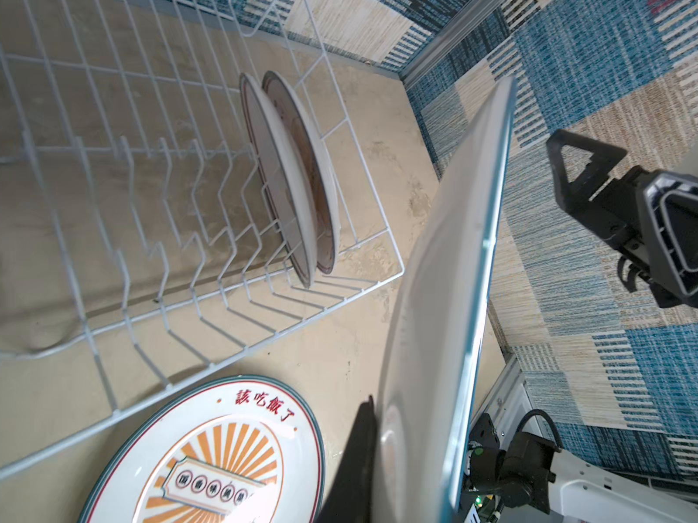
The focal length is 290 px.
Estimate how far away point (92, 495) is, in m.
0.212
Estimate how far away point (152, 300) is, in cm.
28.2
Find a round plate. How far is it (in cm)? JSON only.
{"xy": [224, 454], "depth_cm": 28.5}
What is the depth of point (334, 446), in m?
0.368
